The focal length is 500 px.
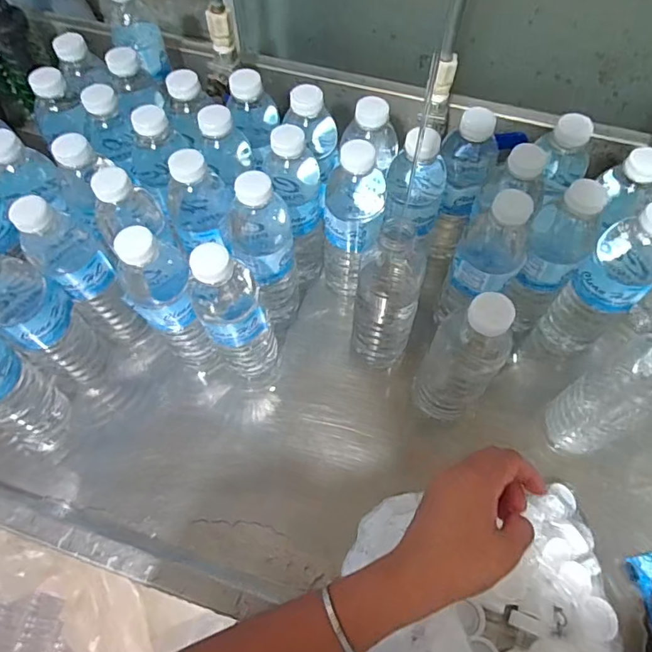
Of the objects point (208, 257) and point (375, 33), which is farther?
point (375, 33)

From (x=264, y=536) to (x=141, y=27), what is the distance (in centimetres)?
59.4

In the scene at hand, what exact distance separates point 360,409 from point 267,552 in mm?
172

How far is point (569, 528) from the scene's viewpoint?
0.45 meters

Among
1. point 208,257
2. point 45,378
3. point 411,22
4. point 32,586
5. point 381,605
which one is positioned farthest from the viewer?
point 32,586

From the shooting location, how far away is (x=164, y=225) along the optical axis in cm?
46.6

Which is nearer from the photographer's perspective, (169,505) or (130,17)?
(169,505)

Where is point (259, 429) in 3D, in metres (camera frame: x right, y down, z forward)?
(-0.073, 0.113, 0.540)

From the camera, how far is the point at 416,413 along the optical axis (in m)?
0.54

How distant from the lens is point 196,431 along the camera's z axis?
1.764 ft

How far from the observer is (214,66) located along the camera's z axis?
577 mm

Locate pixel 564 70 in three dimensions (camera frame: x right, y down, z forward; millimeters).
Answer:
(303, -326, 633)

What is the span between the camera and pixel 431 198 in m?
0.50

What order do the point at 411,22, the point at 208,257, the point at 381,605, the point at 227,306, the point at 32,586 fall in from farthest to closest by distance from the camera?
1. the point at 32,586
2. the point at 411,22
3. the point at 227,306
4. the point at 208,257
5. the point at 381,605

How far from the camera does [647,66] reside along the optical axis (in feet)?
1.95

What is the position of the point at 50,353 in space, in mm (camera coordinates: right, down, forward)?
(-269, 27, 485)

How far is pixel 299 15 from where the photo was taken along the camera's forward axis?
2.306ft

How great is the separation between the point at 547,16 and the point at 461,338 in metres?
0.46

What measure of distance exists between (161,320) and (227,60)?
1.072ft

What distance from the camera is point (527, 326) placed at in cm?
58.4

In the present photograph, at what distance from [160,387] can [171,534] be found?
0.523ft

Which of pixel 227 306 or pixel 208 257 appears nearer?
pixel 208 257

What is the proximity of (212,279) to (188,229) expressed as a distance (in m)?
0.12
